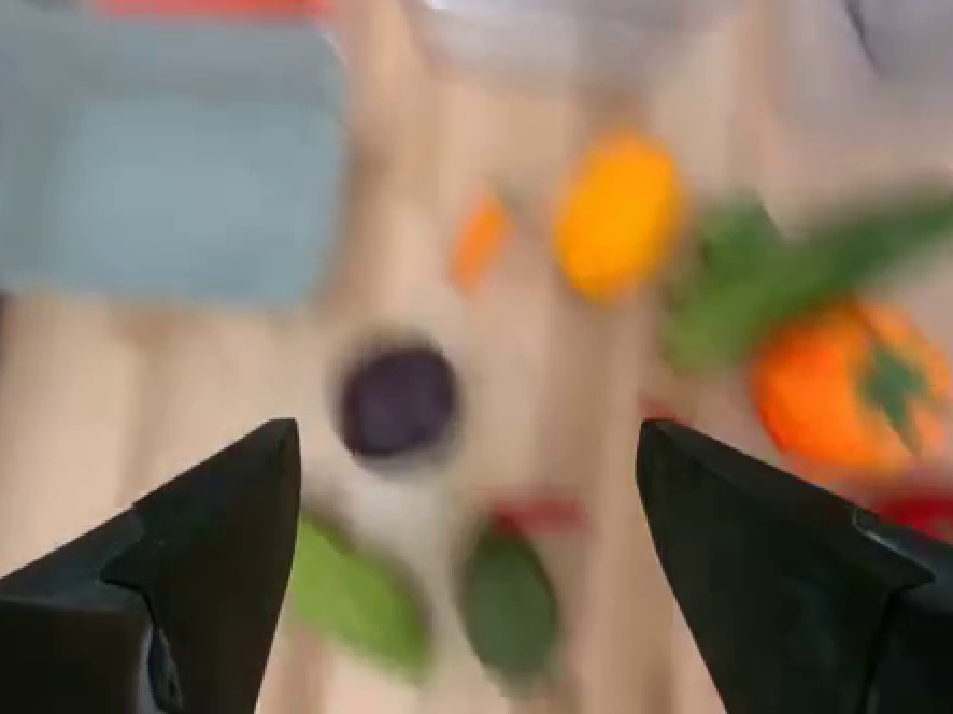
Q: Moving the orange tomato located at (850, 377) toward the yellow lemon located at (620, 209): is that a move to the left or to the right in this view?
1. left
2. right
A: 1
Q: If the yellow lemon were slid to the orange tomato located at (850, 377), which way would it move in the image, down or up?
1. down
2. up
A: 1
